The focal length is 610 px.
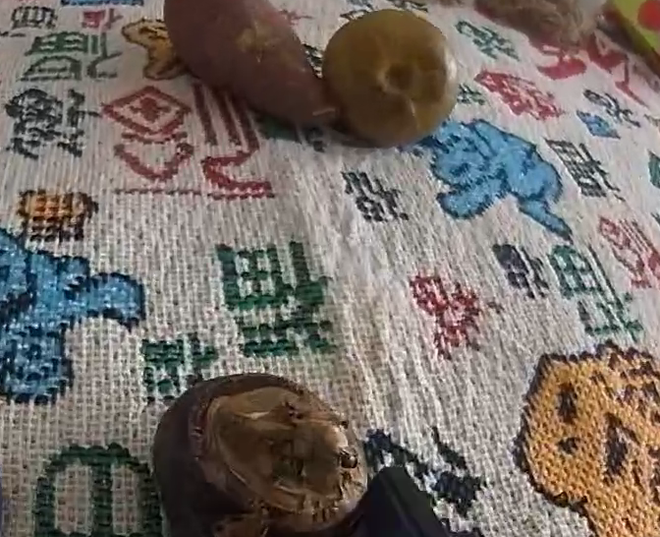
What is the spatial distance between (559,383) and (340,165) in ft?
0.328

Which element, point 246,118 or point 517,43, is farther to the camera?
point 517,43

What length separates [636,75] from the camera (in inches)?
14.83

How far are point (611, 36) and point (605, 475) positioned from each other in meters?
0.392

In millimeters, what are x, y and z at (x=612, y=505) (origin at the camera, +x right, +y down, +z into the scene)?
(78, 59, 140)

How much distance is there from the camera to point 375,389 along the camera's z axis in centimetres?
14.6

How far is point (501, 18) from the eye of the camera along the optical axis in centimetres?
37.0

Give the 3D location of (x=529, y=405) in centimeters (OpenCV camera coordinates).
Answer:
(5.6, 3.5, 15.7)

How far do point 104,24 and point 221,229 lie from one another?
0.470ft

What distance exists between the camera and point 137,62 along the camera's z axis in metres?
0.226

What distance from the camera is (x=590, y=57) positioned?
371 millimetres

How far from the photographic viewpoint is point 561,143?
265mm

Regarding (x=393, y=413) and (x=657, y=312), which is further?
(x=657, y=312)

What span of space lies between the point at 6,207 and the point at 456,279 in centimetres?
13.5

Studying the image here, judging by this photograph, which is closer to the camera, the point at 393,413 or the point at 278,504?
the point at 278,504

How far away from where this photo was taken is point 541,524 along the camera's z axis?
0.432 feet

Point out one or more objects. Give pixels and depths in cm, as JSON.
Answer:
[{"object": "coarsely woven cloth", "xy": [290, 275], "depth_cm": 16.4}]

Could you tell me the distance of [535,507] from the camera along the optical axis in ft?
0.442
